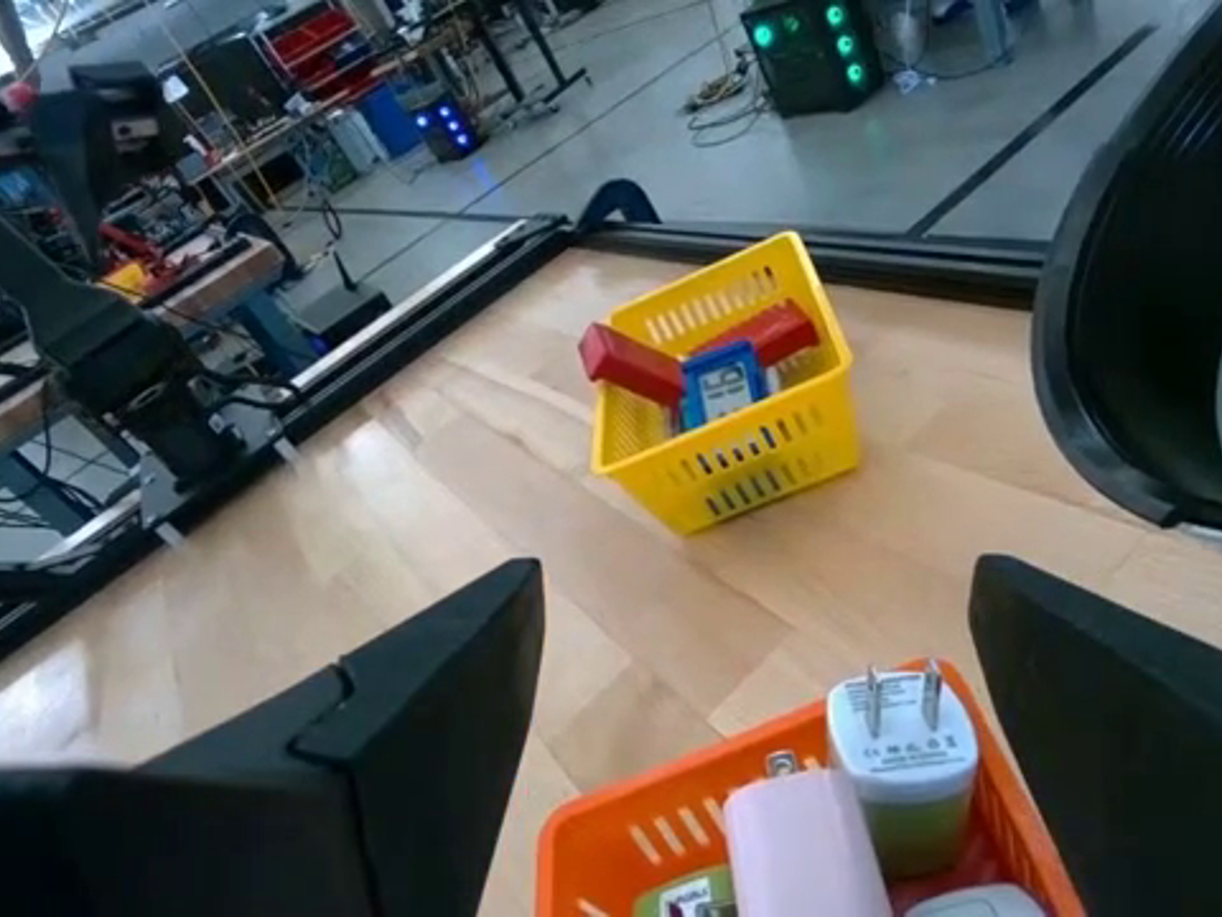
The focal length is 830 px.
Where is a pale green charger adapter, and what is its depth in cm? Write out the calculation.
Location: (902, 747)
Endpoints: (873, 673), (954, 857)
Size in pixels = √((954 - 873)² + (857 - 673)²) = 201 px
True size ≈ 4.2 cm
Depth = focal length · true size / size in pixels = 830 · 4.2 / 201 = 17.3 cm
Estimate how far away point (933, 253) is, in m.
0.434
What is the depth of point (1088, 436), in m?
0.123
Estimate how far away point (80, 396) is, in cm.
58.9
